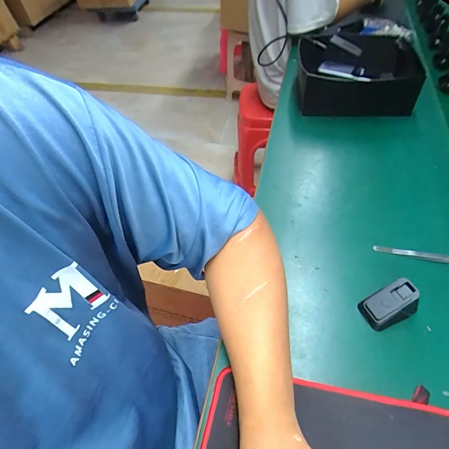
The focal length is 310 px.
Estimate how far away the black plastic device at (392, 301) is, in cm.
38.0
